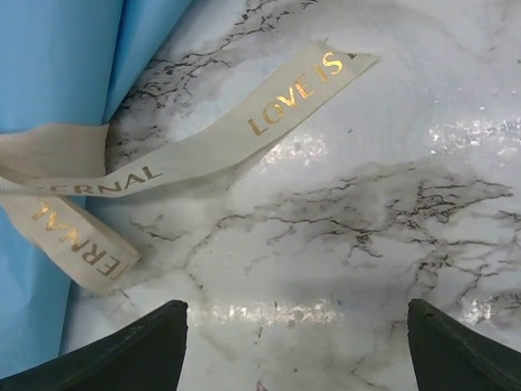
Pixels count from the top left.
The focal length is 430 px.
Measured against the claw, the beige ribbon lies left.
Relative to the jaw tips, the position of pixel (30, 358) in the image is lower.
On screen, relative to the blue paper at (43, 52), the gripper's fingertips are lower.
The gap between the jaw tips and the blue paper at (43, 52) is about 5.4 inches.
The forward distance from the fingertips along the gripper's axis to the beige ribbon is 2.2 inches.
